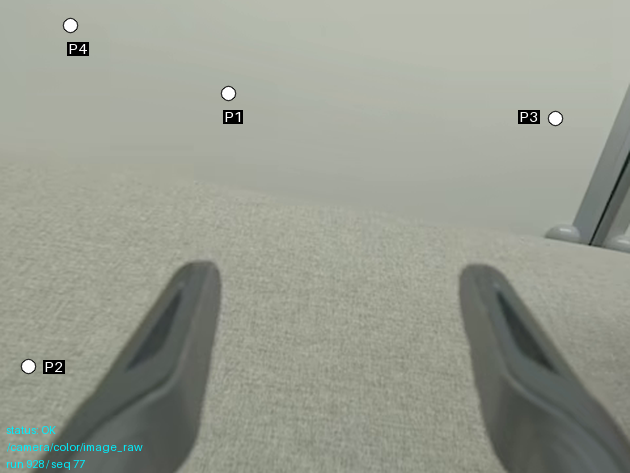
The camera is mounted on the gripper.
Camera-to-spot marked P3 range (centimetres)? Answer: 67.6cm
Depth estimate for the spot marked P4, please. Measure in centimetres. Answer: 69.8cm
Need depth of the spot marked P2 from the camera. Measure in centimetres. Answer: 25.6cm
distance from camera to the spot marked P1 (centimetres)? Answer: 70.9cm
